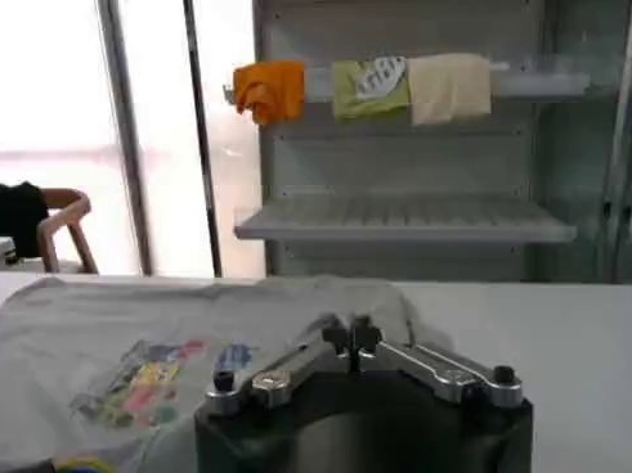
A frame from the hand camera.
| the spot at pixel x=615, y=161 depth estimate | 0.88 metres |
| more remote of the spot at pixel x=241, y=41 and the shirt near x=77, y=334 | the spot at pixel x=241, y=41 |
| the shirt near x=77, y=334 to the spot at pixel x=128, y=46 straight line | 1.62 metres |
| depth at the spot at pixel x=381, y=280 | 0.60 metres |
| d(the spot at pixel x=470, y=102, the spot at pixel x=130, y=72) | 1.43 metres |
